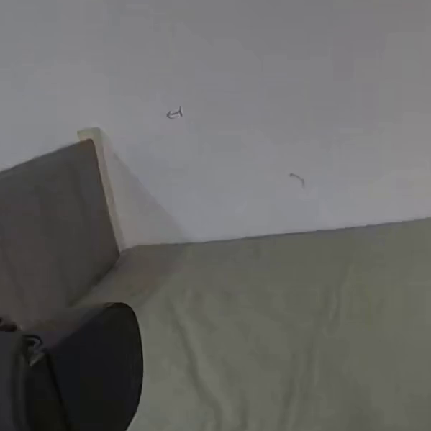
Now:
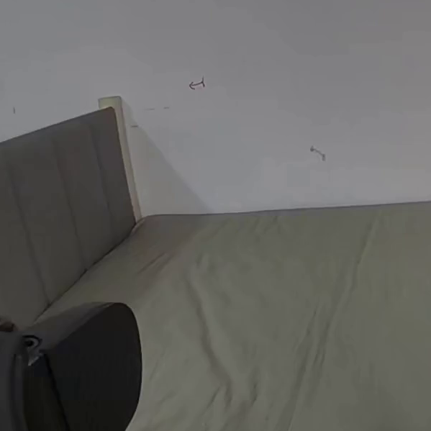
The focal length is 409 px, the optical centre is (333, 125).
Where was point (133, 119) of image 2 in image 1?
[113, 150]
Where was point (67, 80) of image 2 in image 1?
[46, 111]
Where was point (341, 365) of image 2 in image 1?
[328, 388]
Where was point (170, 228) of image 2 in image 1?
[153, 259]
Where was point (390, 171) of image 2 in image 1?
[370, 192]
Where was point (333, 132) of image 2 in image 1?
[311, 156]
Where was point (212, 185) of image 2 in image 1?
[194, 213]
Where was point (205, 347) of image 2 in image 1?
[193, 376]
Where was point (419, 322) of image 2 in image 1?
[403, 342]
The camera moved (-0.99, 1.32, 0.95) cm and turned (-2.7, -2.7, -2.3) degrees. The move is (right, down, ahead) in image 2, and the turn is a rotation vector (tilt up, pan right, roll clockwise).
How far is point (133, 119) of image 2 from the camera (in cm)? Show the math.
Match in image 1: (113, 150)
Lens distortion: too large to triangulate
Depth ≈ 114.7 cm
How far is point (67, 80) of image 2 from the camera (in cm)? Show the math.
Match in image 1: (46, 111)
Lens distortion: too large to triangulate
Depth ≈ 112.5 cm
